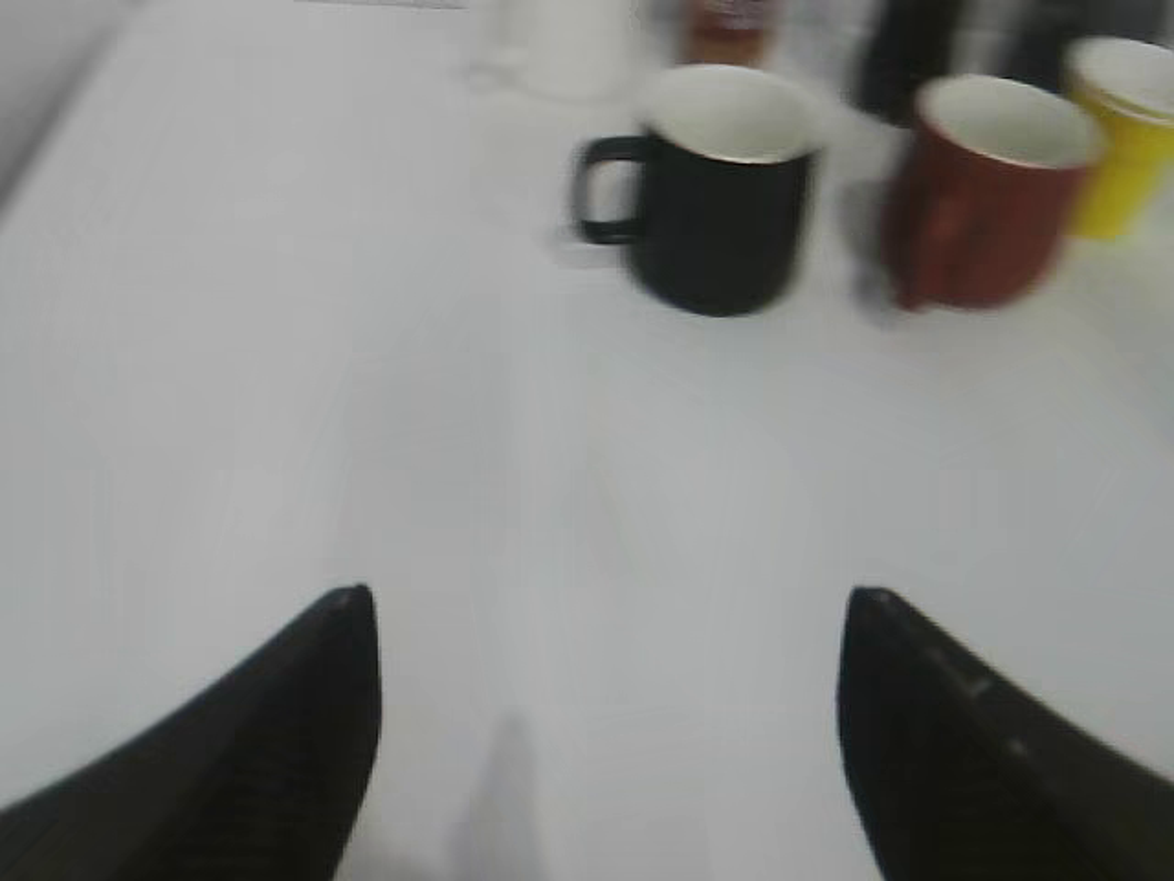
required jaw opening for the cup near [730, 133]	11 centimeters
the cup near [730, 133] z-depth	44 centimeters
